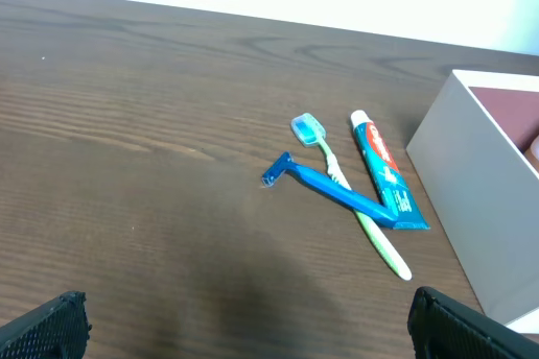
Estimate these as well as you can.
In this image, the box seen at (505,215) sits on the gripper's right.
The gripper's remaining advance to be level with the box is one hundred twenty millimetres.
